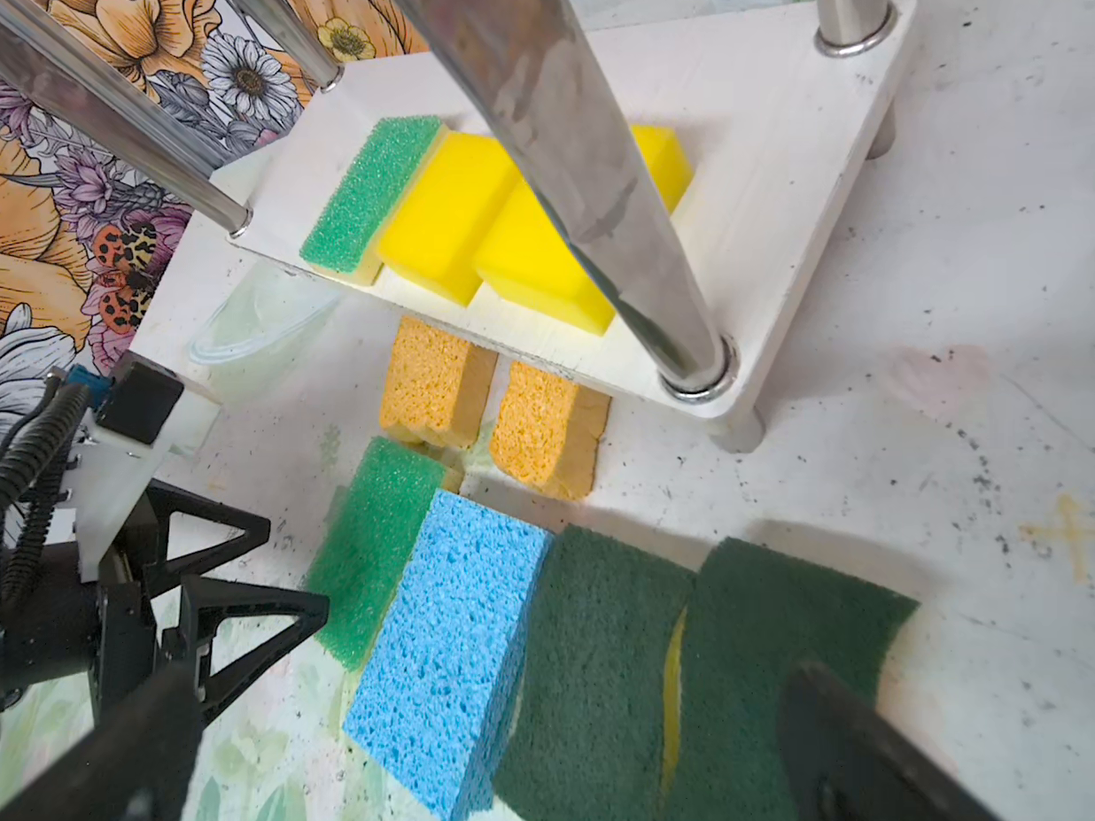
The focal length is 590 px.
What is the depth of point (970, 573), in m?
0.213
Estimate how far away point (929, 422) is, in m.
0.239
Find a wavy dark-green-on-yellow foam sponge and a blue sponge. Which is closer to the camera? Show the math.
Wavy dark-green-on-yellow foam sponge: pixel (578, 771), depth ≈ 23.5 cm
Blue sponge: pixel (437, 690), depth ≈ 27.7 cm
Depths: 23.5 < 27.7
Answer: wavy dark-green-on-yellow foam sponge
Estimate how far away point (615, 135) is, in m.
0.152
